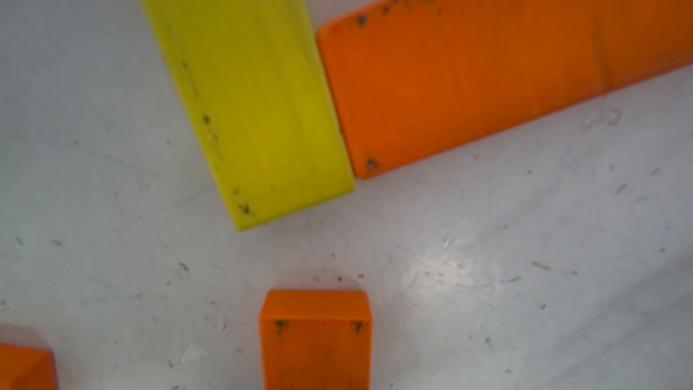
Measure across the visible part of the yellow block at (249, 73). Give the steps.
Actual span ≈ 2.7 cm
Endpoints: (182, 100), (316, 47)
Apparent span = √((316 − 182)² + (100 − 47)²) = 144 px
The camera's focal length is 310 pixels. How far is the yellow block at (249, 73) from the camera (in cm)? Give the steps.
Depth = focal length × actual span ÷ apparent span = 310 × 2.7 ÷ 144 = 5.8 cm
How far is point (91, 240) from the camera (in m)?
0.083
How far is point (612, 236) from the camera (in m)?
0.082
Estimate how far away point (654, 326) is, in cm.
9.0
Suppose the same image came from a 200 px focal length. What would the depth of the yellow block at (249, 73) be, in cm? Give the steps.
Depth = focal length × actual span ÷ apparent span = 200 × 2.7 ÷ 144 = 3.8 cm
